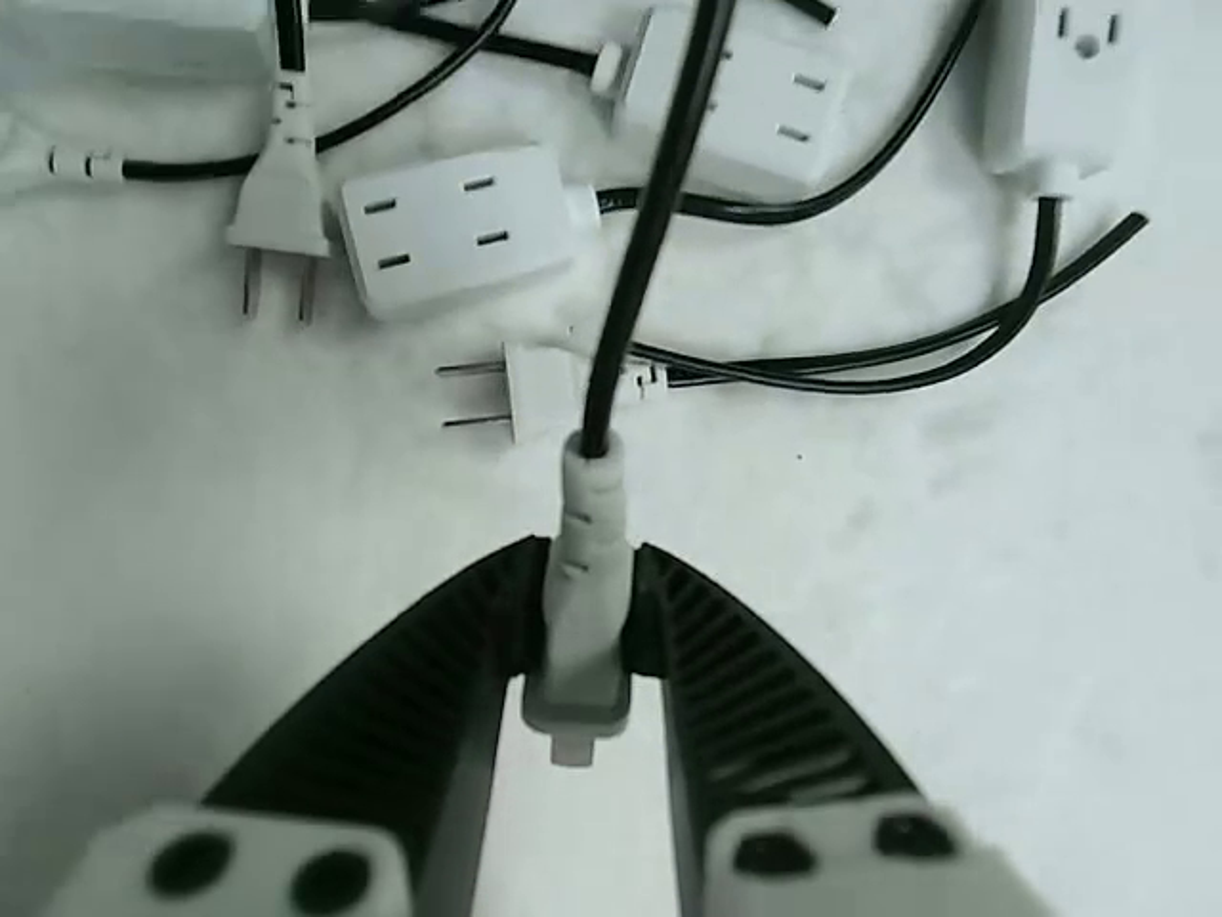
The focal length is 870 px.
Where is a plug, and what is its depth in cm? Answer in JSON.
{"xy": [575, 669], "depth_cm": 12.4}
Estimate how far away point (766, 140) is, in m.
0.192
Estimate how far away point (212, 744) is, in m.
0.198
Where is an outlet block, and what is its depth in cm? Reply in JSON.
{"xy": [459, 224], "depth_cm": 18.7}
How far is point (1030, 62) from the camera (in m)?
0.197
